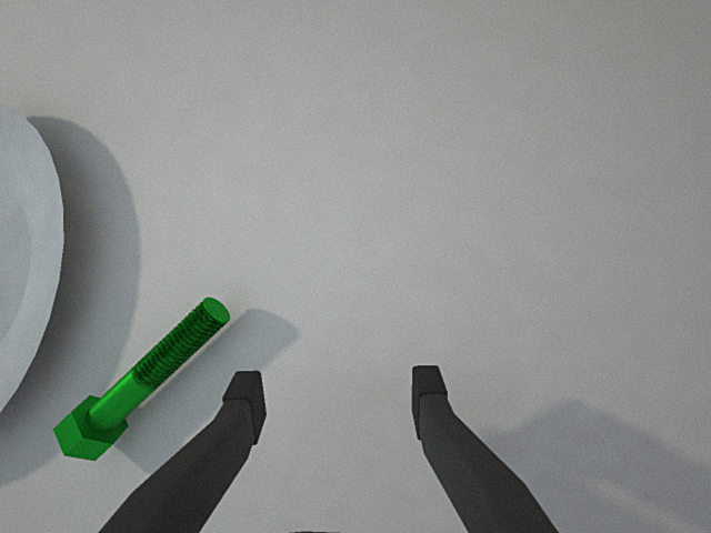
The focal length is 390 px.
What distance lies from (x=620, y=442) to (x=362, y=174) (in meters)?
0.147

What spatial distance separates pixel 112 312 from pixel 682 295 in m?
0.265

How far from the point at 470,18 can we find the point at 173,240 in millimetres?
186

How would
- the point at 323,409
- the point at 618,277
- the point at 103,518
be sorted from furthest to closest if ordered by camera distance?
the point at 103,518 → the point at 323,409 → the point at 618,277

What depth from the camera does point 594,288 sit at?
0.148 metres

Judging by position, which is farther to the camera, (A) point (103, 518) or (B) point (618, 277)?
(A) point (103, 518)

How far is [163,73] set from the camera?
23.5 cm

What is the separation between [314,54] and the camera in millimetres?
204

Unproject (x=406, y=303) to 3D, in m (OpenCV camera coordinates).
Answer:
(0.022, 0.016, 0.169)

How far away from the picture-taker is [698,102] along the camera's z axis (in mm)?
147

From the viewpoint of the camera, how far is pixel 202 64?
227 mm

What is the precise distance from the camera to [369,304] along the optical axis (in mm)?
174

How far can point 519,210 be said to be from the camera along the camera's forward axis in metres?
0.161

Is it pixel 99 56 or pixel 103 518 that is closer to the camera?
pixel 103 518

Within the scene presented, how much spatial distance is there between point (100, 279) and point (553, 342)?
0.775ft

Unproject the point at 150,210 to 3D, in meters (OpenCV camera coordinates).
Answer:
(-0.116, -0.032, 0.221)

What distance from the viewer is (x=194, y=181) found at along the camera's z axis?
0.215 meters
